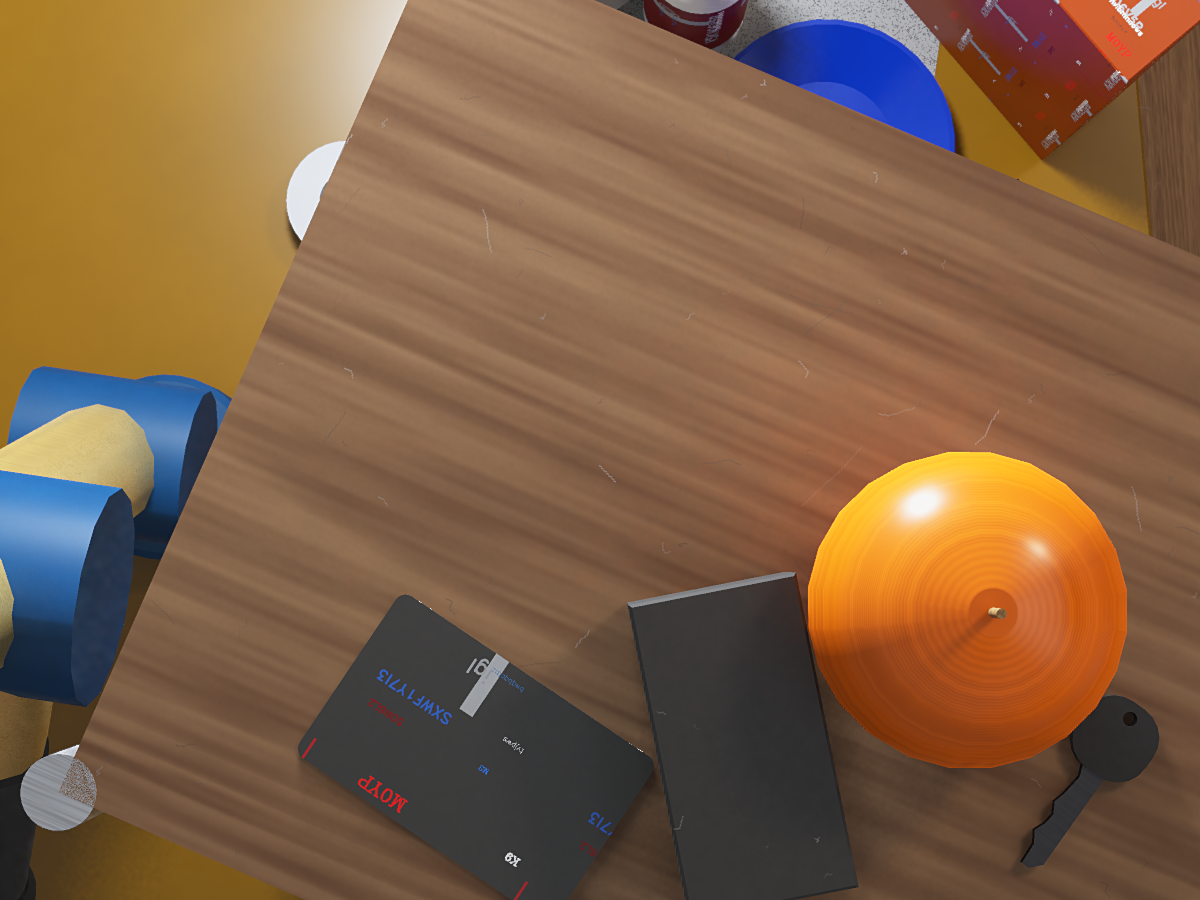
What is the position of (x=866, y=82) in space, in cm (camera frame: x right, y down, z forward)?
(15.7, -21.6, 121.2)

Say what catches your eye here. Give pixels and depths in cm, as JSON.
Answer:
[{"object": "box", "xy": [742, 741], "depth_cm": 53.8}, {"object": "card", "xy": [475, 755], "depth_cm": 57.2}]

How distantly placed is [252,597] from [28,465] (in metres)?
0.338

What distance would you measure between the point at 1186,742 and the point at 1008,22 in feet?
2.011

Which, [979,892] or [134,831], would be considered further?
[134,831]

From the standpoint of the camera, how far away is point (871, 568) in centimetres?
51.1

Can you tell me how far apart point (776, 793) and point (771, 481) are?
9.0cm

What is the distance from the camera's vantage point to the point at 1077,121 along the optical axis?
43.98 inches

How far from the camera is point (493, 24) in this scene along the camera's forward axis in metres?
0.584

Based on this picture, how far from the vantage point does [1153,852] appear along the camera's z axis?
0.571 m

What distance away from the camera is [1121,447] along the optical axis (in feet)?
1.893

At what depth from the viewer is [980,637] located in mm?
499

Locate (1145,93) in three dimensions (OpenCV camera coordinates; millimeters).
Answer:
(554, -362, 2091)

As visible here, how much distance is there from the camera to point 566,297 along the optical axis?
22.82 inches

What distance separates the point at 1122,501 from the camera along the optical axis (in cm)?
57.6

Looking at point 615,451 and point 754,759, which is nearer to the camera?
point 754,759

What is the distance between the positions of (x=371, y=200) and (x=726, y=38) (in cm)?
65.5
